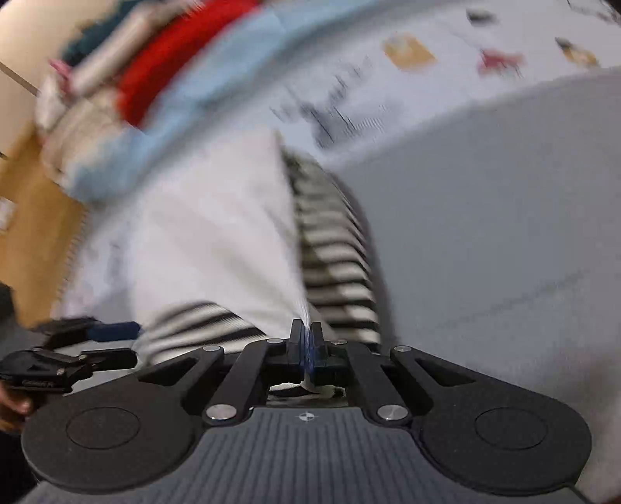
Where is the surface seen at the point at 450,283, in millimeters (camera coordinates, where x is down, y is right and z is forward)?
(16, 109, 204)

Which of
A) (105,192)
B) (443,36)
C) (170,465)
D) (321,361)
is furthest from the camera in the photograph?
(105,192)

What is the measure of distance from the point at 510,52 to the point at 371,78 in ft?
0.711

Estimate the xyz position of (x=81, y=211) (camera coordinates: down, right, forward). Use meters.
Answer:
(-0.254, -1.146, 1.124)

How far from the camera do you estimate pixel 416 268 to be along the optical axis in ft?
0.738

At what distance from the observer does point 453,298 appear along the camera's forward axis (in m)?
0.199

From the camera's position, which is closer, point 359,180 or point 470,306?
point 470,306

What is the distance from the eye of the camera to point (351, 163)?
311 millimetres

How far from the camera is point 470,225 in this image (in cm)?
21.1

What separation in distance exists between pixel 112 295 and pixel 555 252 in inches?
30.06

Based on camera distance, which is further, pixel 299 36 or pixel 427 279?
pixel 299 36

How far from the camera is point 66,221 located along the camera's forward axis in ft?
3.419

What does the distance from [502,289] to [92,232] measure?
1296mm

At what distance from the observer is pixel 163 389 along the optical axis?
0.199 feet

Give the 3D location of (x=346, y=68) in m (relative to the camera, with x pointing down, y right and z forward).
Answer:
(-0.327, 0.065, 0.409)

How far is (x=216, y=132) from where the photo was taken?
1.883 ft

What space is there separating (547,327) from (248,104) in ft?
2.073

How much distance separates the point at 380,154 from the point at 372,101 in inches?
4.21

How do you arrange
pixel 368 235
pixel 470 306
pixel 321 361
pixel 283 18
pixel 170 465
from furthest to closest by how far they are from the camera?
pixel 283 18 > pixel 368 235 > pixel 470 306 > pixel 321 361 > pixel 170 465

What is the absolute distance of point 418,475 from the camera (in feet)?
0.124

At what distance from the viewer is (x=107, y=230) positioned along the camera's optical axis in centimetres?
79.9

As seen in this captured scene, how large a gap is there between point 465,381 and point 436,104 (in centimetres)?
31.9
